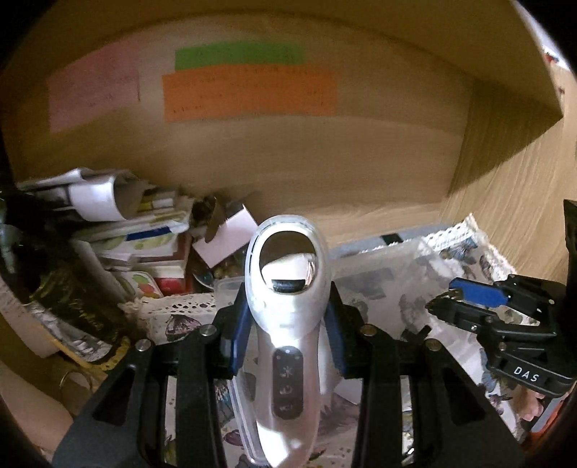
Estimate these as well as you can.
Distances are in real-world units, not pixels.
Query: Determine the distance from the point at column 305, row 49 to the point at column 221, row 156.
Result: The distance of the point at column 305, row 49 from the point at column 221, row 156 is about 16.6 centimetres.
Query: Which is farther out, the point at column 373, row 332 or the point at column 305, row 49?
Result: Looking at the point at column 373, row 332 and the point at column 305, row 49, the one further back is the point at column 305, row 49.
Query: Could you estimate how much farther the point at column 221, row 156 is from the camera than the point at column 158, row 316?
Result: Relative to the point at column 158, row 316, the point at column 221, row 156 is further back by 4.0 centimetres.
Query: If I'm looking through this camera, how far away is the point at column 253, row 113?
Result: The point at column 253, row 113 appears at a camera distance of 22.7 centimetres.
